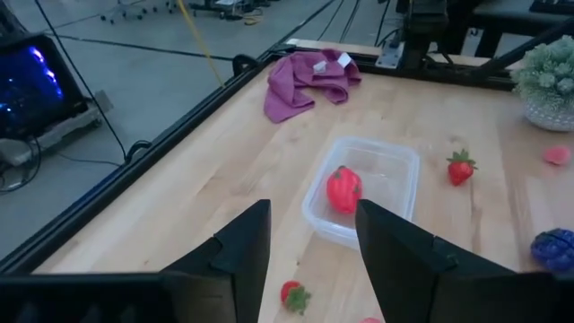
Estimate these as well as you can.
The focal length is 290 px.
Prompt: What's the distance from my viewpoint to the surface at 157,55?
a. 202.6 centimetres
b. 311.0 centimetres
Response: b

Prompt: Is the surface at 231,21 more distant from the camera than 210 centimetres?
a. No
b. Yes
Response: b

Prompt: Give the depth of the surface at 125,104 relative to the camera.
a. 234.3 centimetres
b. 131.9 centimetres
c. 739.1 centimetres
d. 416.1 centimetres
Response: a

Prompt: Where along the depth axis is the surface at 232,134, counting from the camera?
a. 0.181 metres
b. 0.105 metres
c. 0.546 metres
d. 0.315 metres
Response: c

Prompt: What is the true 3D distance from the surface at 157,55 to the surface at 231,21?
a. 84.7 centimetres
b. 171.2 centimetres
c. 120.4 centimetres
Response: c

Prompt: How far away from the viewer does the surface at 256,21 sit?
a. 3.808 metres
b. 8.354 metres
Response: a

